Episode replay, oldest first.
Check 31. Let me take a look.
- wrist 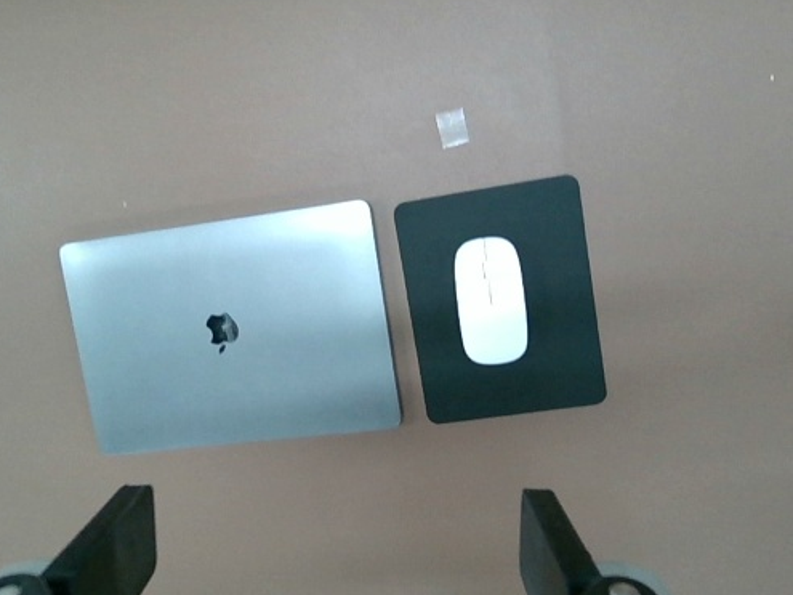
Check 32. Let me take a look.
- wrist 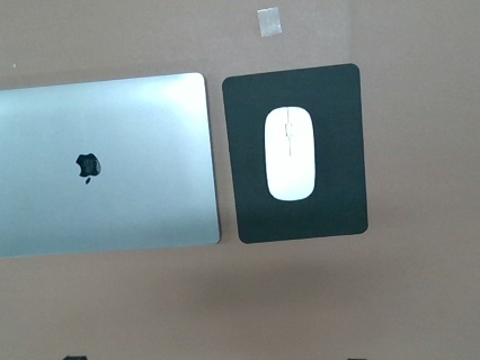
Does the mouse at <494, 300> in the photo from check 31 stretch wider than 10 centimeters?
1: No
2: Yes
1
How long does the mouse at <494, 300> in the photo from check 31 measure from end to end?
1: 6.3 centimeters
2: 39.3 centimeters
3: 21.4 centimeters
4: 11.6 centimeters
4
